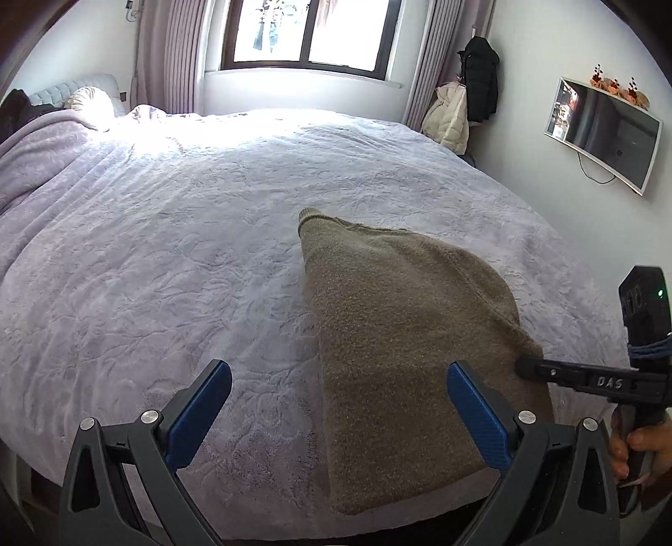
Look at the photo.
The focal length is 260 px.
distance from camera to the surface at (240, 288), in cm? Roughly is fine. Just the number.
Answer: 27
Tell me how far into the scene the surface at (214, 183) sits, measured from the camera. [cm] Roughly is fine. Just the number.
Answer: 46
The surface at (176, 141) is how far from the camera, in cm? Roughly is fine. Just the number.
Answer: 70
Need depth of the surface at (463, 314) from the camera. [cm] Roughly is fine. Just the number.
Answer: 22
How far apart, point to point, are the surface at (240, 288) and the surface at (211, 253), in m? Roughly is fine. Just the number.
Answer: 0.08
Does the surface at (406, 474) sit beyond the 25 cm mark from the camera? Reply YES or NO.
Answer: NO
